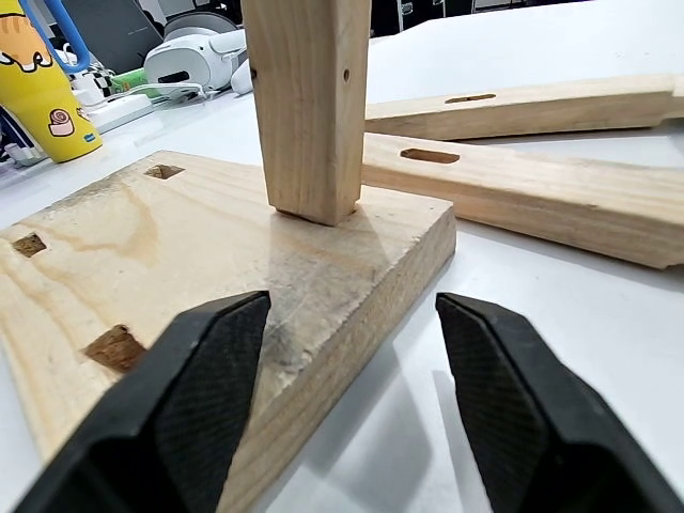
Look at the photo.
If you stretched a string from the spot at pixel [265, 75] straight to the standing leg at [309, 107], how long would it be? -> Roughly 2.1 cm
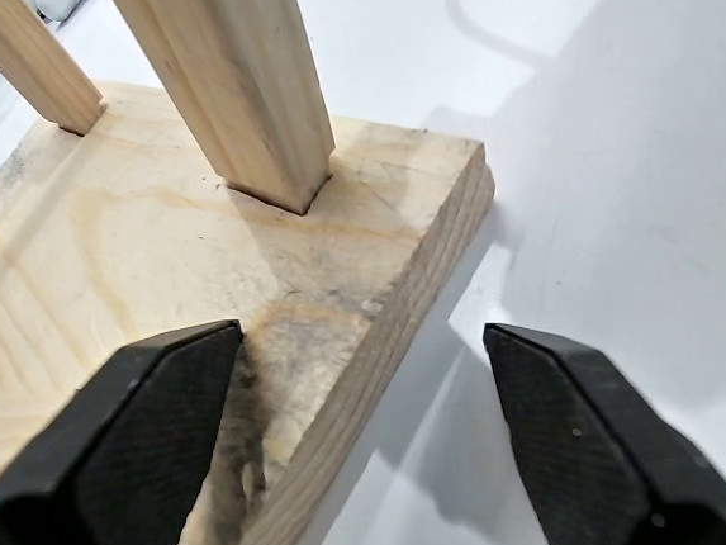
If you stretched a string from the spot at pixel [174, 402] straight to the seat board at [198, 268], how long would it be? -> Roughly 5.8 cm
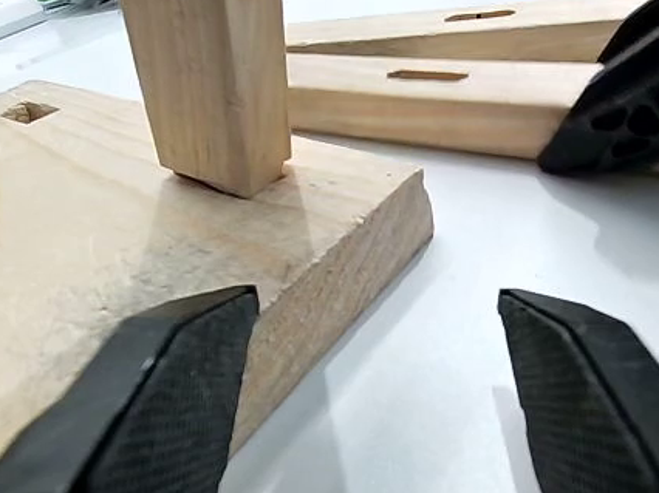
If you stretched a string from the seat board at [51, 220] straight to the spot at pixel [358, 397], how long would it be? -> Roughly 10.9 cm
